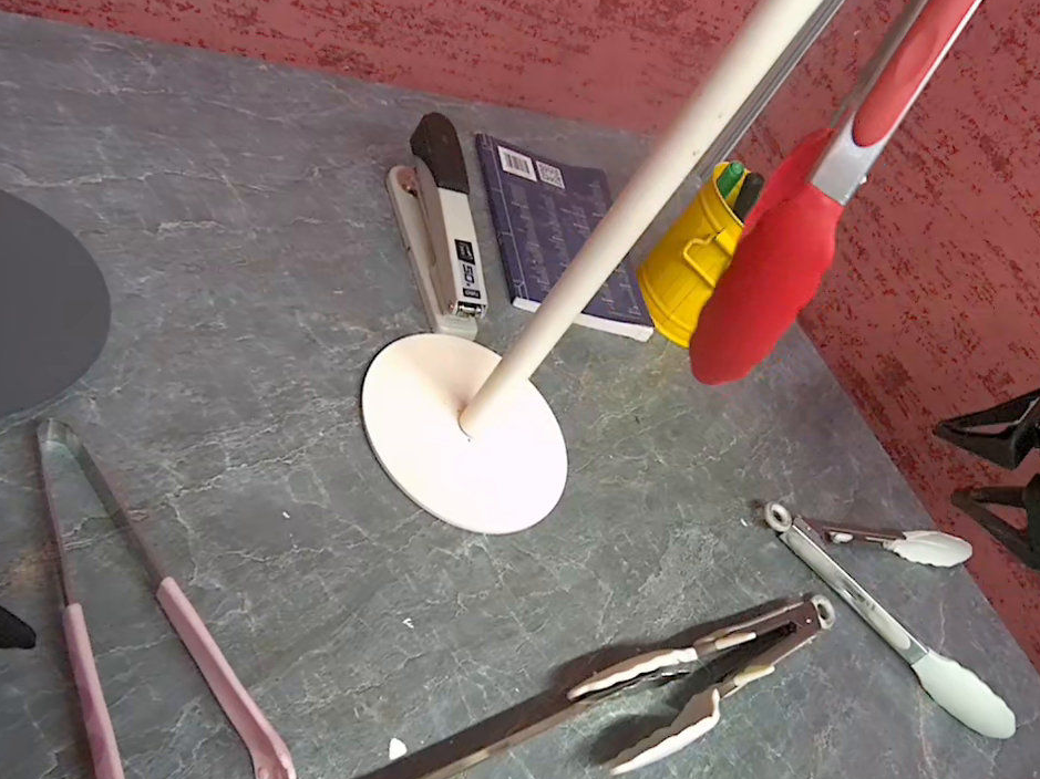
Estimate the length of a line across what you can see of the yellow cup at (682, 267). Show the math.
True size ≈ 11.2 cm
Edge pixels: (654, 324), (720, 195)
Size in pixels = √((720 − 654)² + (324 − 195)²) = 145 px
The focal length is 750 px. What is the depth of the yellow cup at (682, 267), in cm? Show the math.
Depth = focal length × true size ÷ size in pixels = 750 × 11.2 ÷ 145 = 57.9 cm
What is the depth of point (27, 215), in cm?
38.4
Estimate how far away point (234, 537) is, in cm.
35.6
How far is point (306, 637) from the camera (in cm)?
35.0
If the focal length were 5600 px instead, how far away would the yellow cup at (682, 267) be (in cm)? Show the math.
Depth = focal length × true size ÷ size in pixels = 5600 × 11.2 ÷ 145 = 432.6 cm
